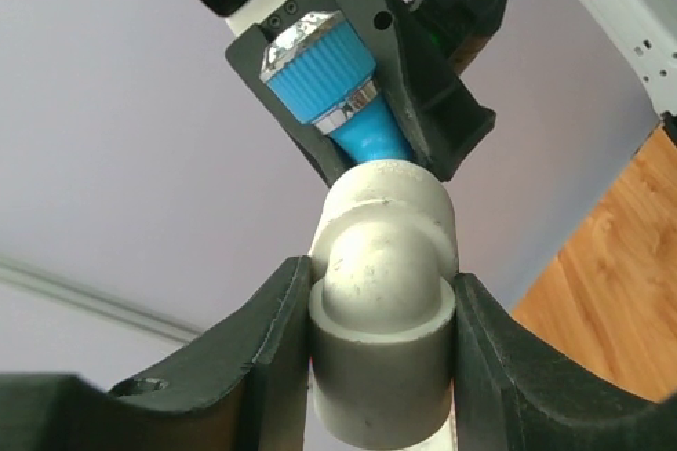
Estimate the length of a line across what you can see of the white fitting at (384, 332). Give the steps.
Physical span ≈ 6.9 cm
Opposite edges: (384, 160), (384, 448)
Span in the image = 448 - 160 = 288 px
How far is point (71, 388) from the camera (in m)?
0.04
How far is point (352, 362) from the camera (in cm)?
12.1
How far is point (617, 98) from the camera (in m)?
0.85
